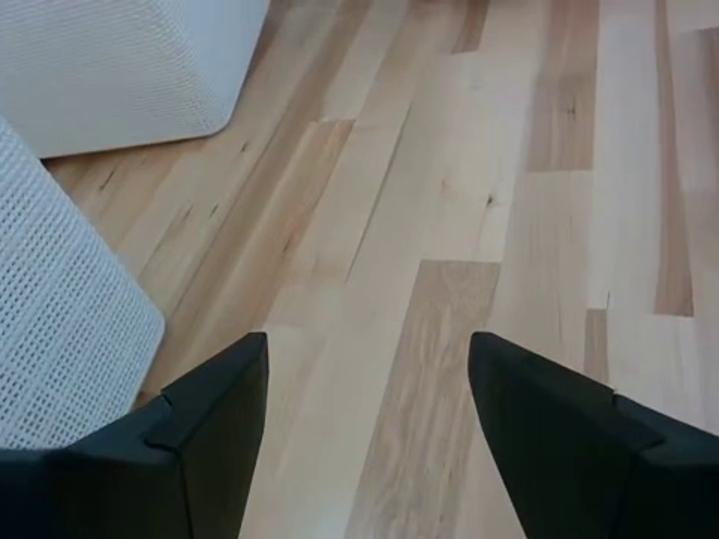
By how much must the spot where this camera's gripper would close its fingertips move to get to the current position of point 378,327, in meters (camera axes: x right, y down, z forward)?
(0.009, 0.014, 0.176)

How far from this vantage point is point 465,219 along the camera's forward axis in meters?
0.316

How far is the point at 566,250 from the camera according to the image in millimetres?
281

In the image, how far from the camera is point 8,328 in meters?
0.213

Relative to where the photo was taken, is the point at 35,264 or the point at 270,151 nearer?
the point at 35,264

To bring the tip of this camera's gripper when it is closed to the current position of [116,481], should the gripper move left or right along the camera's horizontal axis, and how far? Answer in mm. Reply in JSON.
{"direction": "left", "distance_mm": 23}

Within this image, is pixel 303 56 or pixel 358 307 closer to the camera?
pixel 358 307

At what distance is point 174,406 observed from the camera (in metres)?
0.068

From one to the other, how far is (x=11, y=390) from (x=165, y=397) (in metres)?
0.199

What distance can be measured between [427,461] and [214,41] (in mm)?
397

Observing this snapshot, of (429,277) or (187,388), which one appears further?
(429,277)

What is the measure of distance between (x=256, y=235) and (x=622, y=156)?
0.817 ft

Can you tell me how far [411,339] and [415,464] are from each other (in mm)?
68

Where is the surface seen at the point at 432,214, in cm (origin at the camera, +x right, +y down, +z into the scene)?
(4.7, -3.6, 32.6)

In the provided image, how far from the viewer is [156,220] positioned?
0.411 meters

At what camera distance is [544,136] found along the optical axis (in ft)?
1.115

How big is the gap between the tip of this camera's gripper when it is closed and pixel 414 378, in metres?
0.158

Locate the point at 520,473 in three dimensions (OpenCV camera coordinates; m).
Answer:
(0.028, 0.035, 0.086)

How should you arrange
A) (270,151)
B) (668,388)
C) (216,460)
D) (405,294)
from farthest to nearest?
1. (270,151)
2. (405,294)
3. (668,388)
4. (216,460)

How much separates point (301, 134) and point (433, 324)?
9.12 inches

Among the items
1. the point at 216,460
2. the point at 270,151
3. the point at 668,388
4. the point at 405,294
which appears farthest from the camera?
the point at 270,151

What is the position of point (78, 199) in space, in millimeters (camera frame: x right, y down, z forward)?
(-286, -71, 470)

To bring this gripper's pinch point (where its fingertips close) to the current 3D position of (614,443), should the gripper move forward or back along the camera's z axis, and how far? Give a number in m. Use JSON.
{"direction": "back", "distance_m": 0.047}

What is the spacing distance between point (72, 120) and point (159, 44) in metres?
0.148

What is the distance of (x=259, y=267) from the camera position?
343 mm

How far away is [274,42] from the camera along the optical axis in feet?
1.835

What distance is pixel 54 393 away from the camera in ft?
0.780
